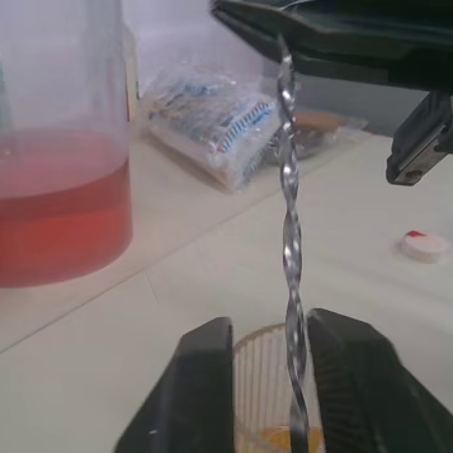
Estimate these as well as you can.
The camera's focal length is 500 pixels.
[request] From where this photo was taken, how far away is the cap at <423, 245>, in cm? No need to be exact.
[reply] 42
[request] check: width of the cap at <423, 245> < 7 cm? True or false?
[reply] True
